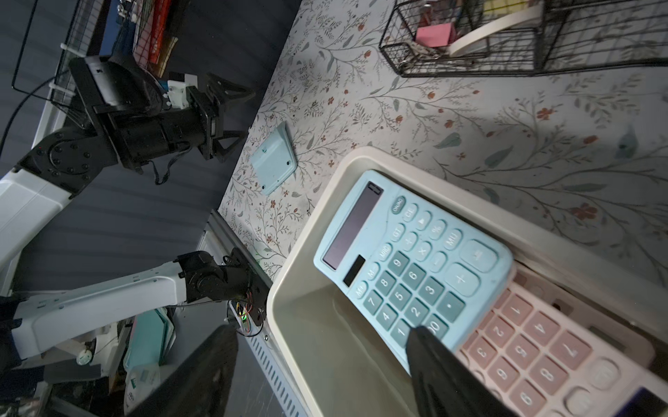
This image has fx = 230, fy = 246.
What is the separation between the fingertips and the pink calculator at column 534, row 347? No need to be exact.
Measured at the fingertips, my distance to the pink calculator at column 534, row 347 is 17 centimetres.
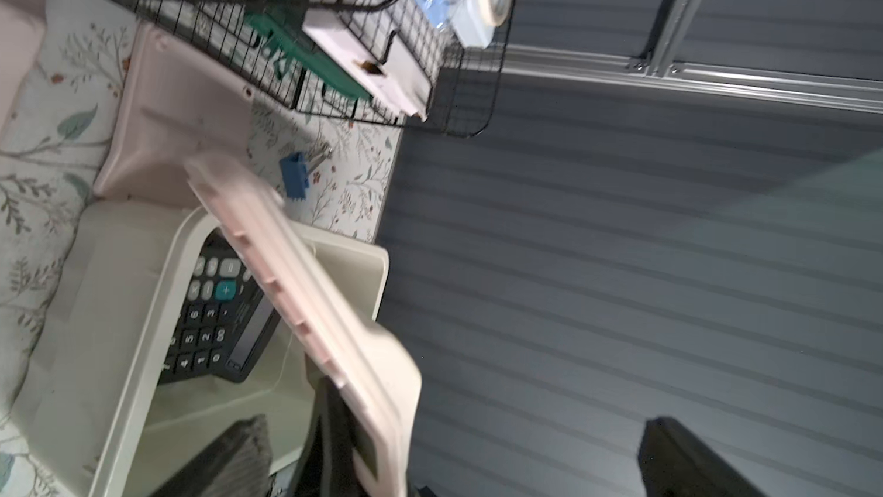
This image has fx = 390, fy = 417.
What is the separation between the fingertips and the black calculator at column 216, row 314? No need to be exact.
Measured at the fingertips, my distance to the black calculator at column 216, row 314 is 38 centimetres.
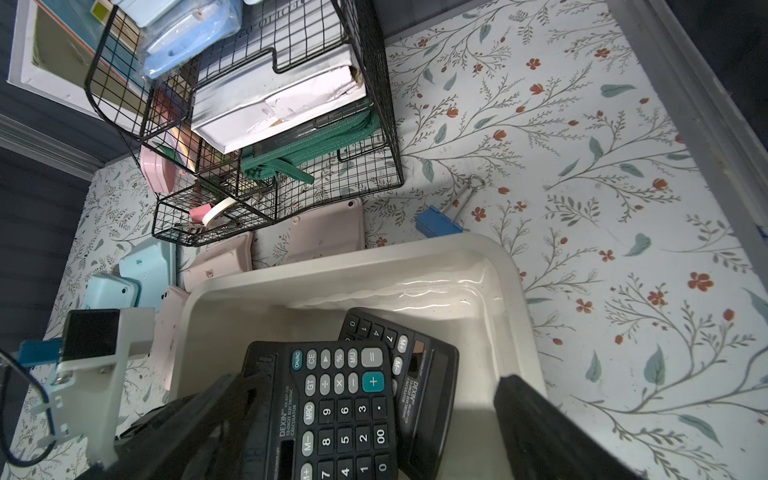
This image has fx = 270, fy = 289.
What is the separation between the fingertips and the calculator at column 341, row 407? No need to be exact.
Measured at the fingertips, my distance to the calculator at column 341, row 407 is 20 centimetres.
